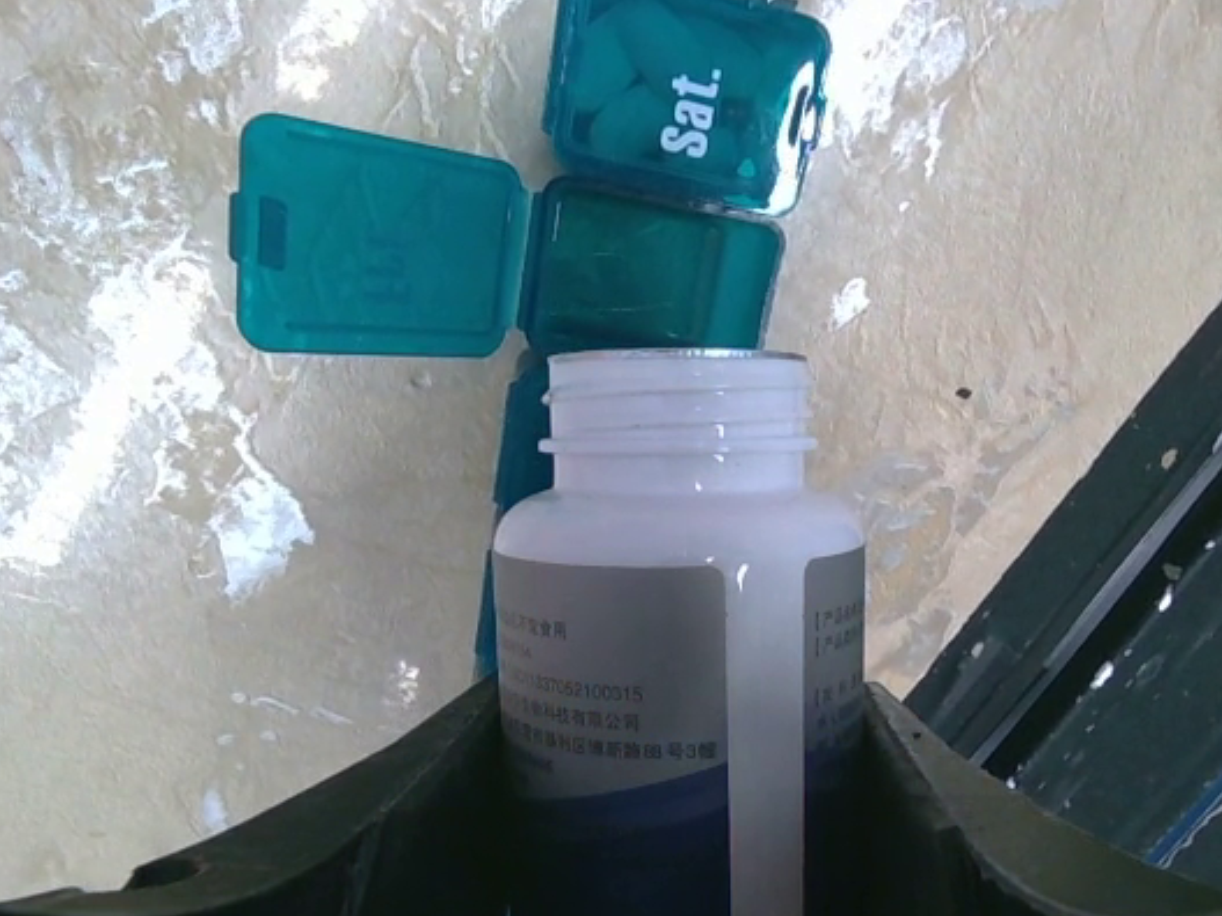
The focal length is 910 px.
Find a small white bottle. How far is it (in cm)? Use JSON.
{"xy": [680, 587], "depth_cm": 10.1}
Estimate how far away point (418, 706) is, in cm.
18.5
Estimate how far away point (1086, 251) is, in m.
0.182
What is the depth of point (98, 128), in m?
0.133
